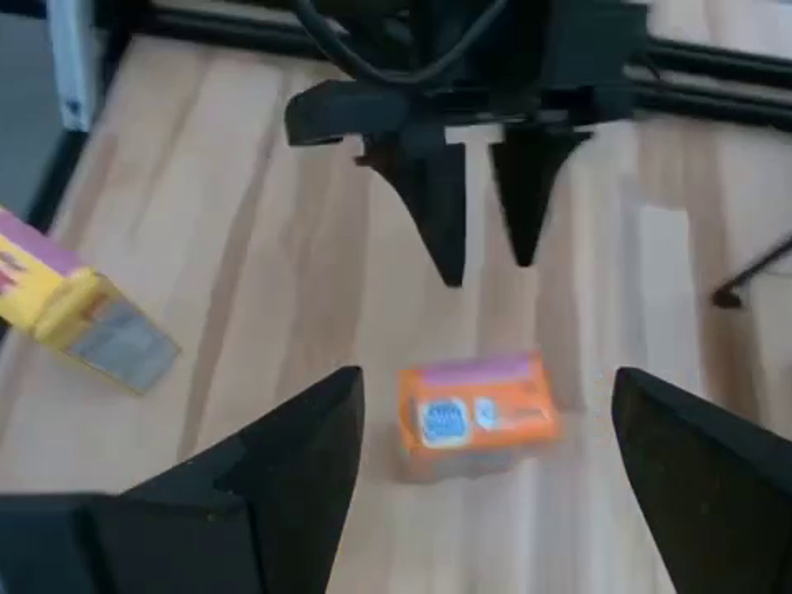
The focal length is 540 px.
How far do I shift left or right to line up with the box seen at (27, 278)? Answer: left: 195 millimeters
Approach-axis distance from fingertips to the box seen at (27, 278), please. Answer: 130 millimeters
